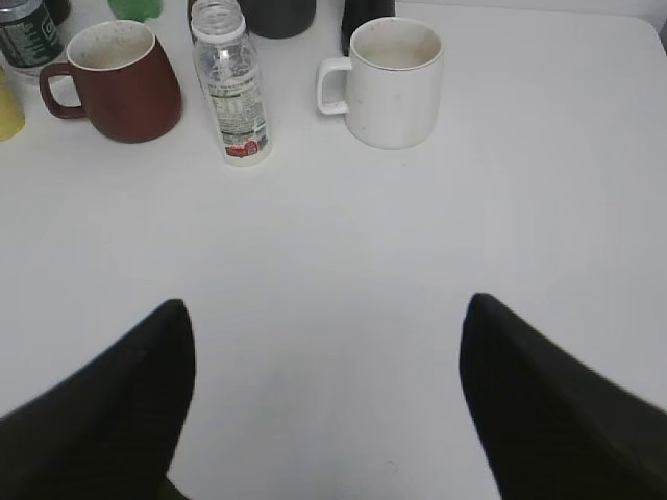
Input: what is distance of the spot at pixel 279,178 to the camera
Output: approximately 18.0 inches
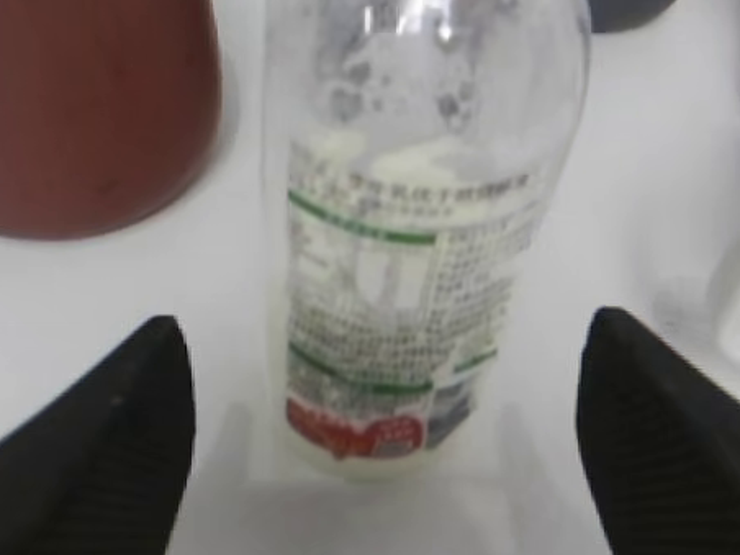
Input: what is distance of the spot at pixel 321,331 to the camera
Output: approximately 5.5 inches
